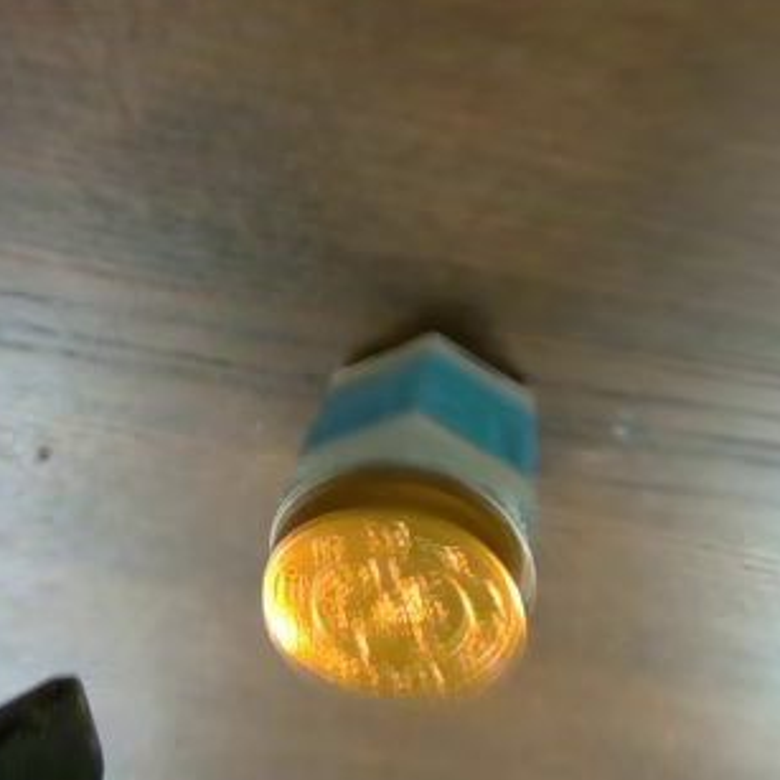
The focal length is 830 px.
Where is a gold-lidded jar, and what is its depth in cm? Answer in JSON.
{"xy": [402, 562], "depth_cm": 11.0}
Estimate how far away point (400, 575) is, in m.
0.11
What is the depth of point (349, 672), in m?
0.12
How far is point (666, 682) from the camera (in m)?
0.20
